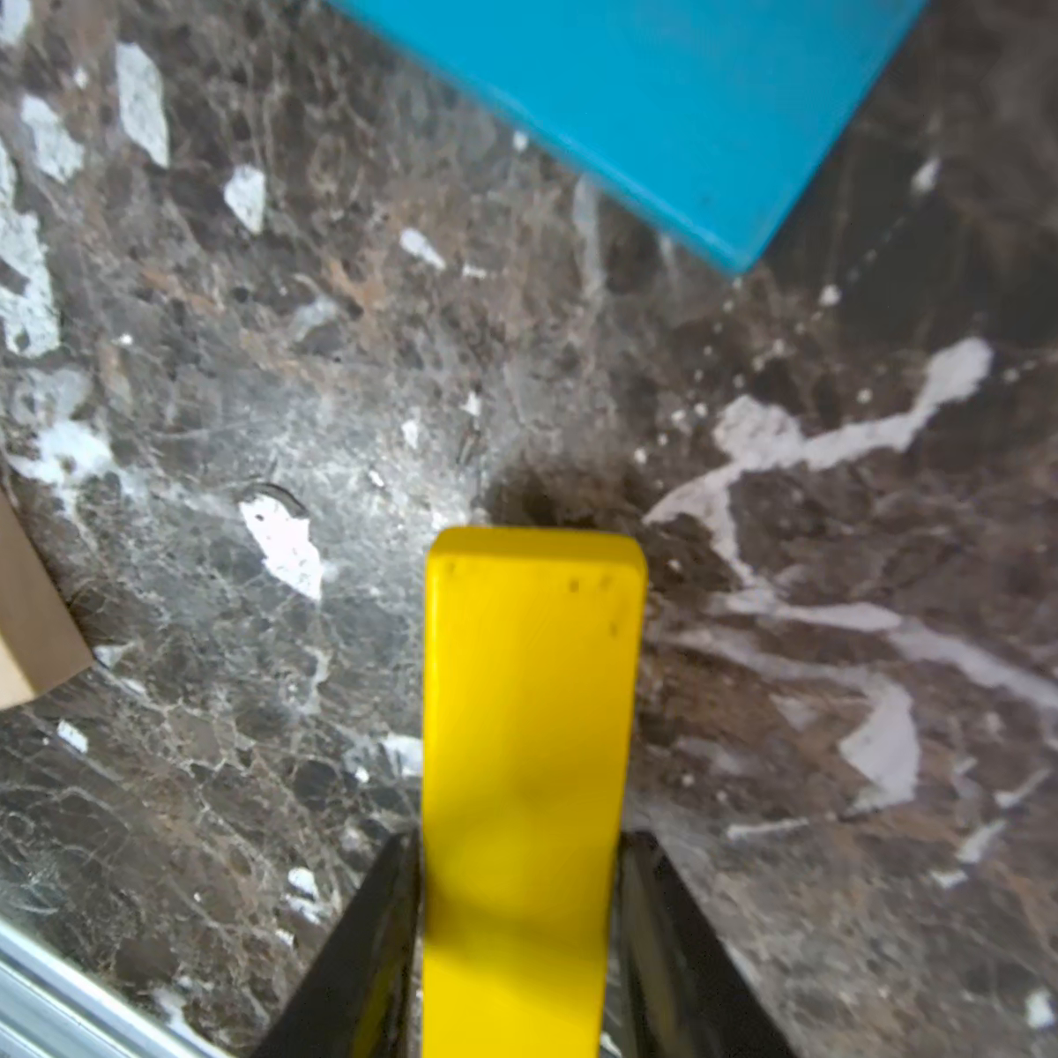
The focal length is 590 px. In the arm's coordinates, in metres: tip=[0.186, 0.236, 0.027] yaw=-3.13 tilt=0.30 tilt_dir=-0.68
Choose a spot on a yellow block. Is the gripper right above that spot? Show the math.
Yellow block: at (532, 678)
Where the gripper would land: (519, 868)
Gap right in the picture: about 0.002 m
Gap up in the picture: about 0.035 m
Picture right, in the arm's axes = (cos(yaw), sin(yaw)) = (cos(-3.13), sin(-3.13)) = (-1.000, -0.012)
Picture up, in the arm's axes = (-sin(yaw), cos(yaw)) = (0.012, -1.000)
Move = gap right * picture right + gap up * picture up = 0.002 * (-1.000, -0.012) + 0.035 * (0.012, -1.000) = (-0.002, -0.035) m
Goal = tip + move = (0.186, 0.236) + (-0.002, -0.035) = (0.184, 0.201) m
Distance to move = sqrt((-0.002)^2 + (-0.035)^2) = 0.035 m
Lined up (within 0.02 m)? 0.035 >= 0.02, so no
